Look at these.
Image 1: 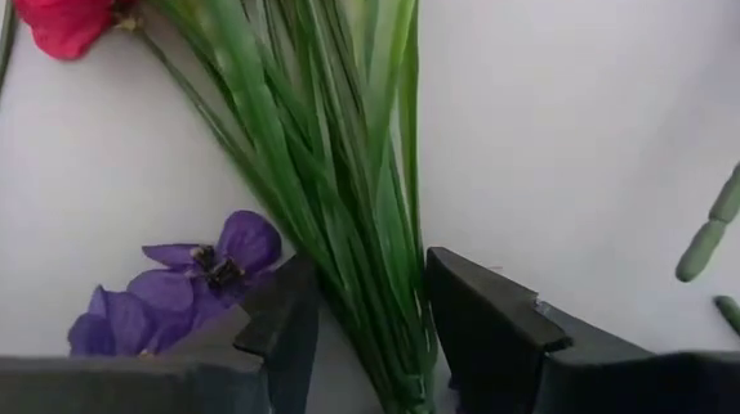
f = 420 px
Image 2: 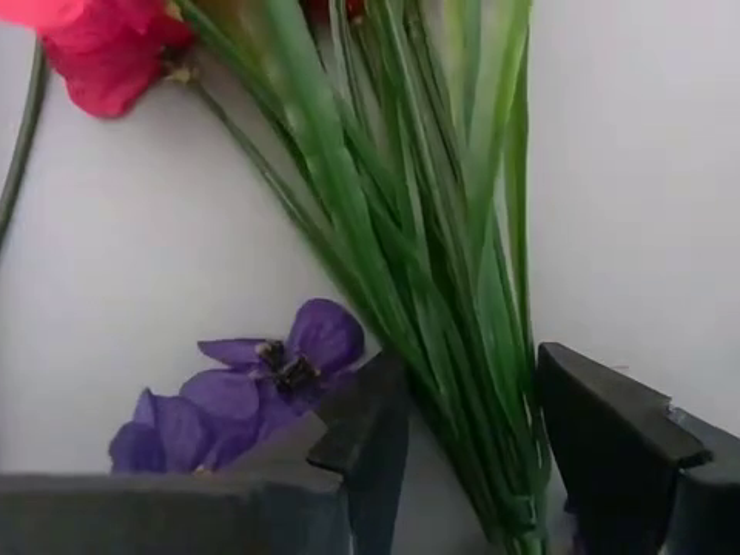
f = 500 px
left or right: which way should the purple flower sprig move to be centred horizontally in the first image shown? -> right
